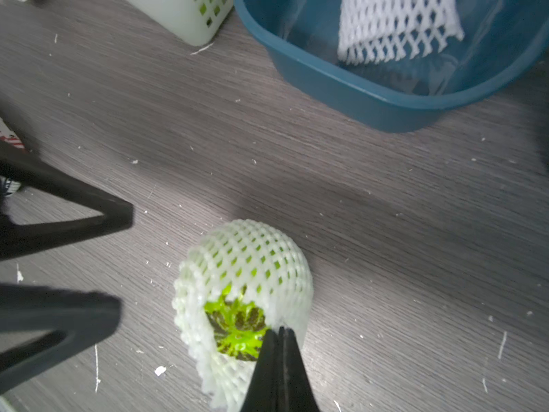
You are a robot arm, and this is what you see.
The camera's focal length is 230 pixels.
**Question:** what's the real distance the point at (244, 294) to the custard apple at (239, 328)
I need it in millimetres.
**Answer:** Around 15 millimetres.

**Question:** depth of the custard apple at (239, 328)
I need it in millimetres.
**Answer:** Estimated at 107 millimetres.

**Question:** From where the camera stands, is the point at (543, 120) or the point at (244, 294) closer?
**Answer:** The point at (244, 294) is closest.

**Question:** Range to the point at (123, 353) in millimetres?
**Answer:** About 215 millimetres.

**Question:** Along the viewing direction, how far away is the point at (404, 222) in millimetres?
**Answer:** 159 millimetres.

